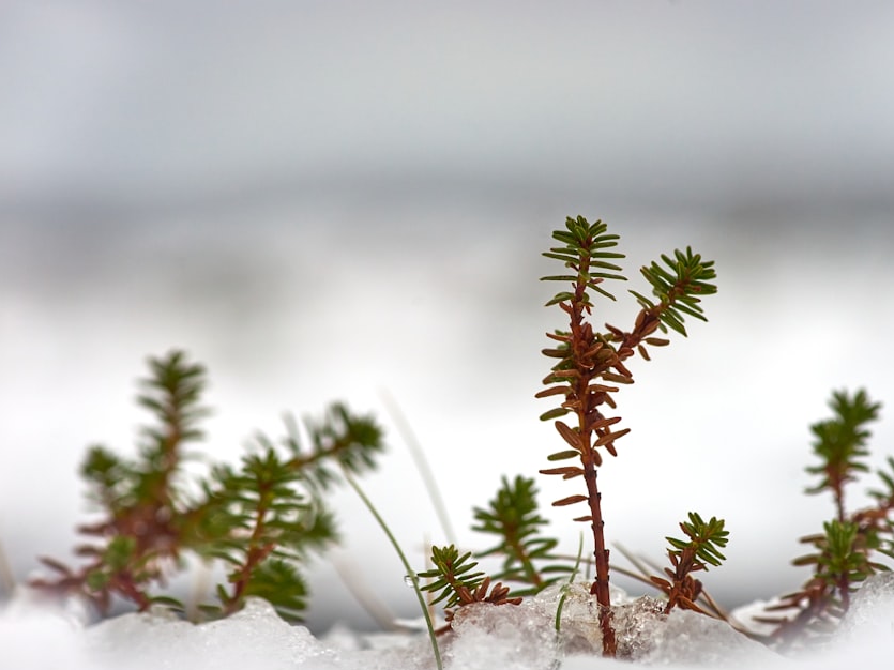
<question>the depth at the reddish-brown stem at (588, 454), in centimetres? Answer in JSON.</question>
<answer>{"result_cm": 22.3}</answer>
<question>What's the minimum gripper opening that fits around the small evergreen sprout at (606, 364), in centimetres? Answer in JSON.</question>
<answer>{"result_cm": 2.7}</answer>
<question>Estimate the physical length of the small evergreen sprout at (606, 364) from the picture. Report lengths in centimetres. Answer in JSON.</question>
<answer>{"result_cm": 7.9}</answer>
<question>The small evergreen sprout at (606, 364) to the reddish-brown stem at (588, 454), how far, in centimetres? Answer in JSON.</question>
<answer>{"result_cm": 1.8}</answer>
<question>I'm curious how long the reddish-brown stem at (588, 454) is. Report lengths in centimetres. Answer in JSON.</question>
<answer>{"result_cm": 8.1}</answer>
